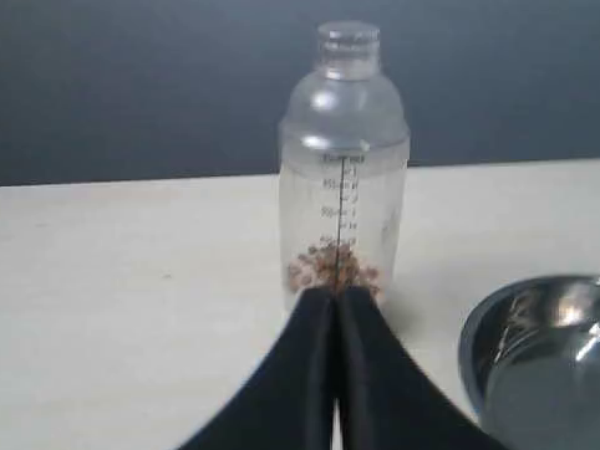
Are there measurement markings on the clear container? Yes, on its side
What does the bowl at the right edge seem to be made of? Shiny metal, perhaps stainless steel
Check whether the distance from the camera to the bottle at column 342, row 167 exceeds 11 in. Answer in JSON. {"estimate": true}
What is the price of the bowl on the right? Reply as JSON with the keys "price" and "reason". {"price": null, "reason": "The photo doesn't show what the bowl costs."}
